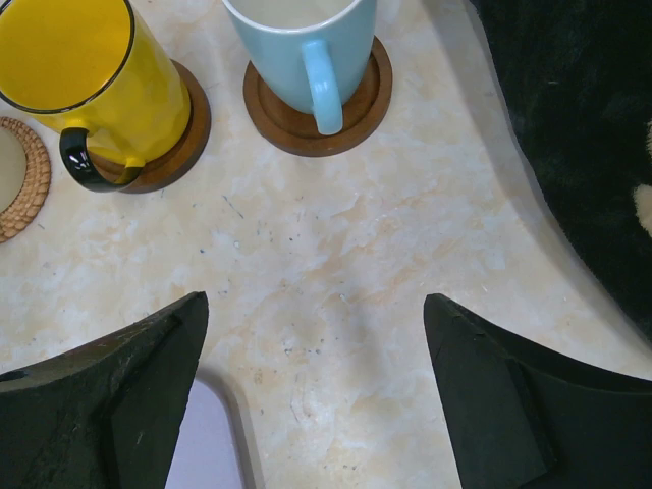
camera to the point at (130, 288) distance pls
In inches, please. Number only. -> 11.3
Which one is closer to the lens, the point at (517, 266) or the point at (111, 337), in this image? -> point at (111, 337)
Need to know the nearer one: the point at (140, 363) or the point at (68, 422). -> point at (68, 422)
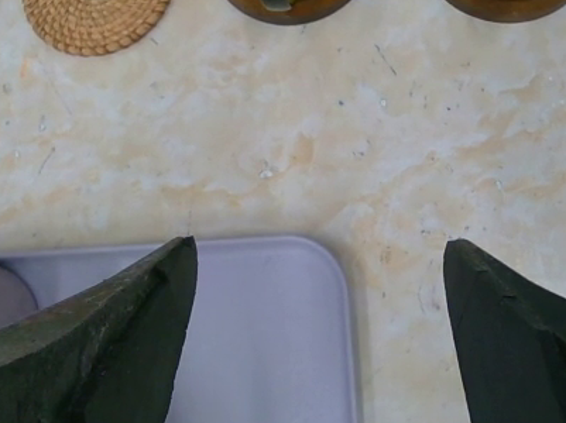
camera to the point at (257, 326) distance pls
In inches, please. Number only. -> 12.8
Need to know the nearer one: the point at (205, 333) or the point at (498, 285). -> point at (498, 285)
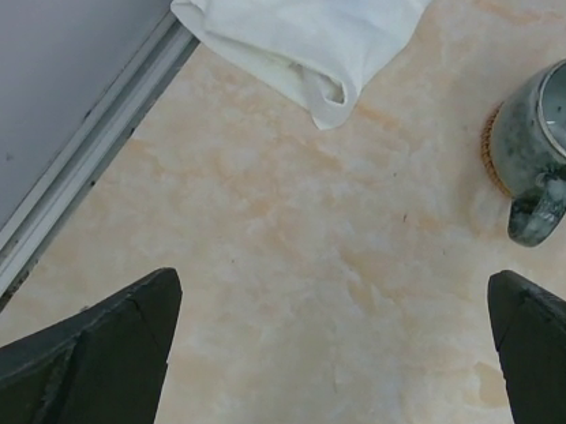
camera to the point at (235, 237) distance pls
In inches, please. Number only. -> 15.3
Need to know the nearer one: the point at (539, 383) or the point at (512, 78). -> point at (539, 383)
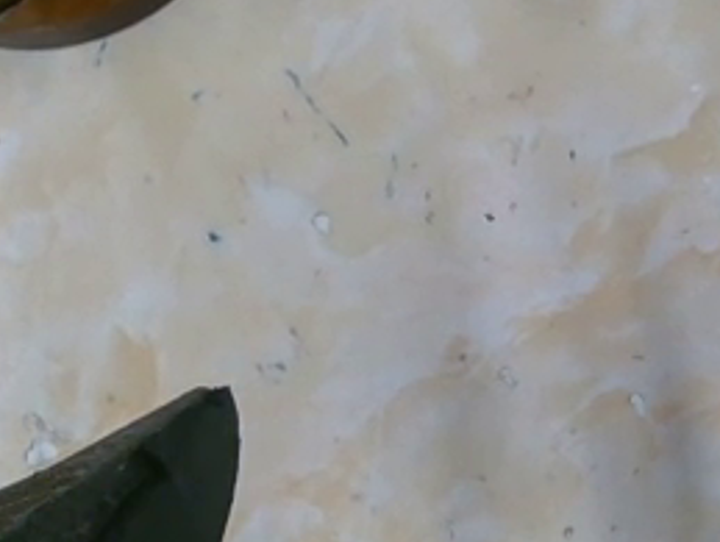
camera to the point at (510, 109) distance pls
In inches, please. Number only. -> 9.9
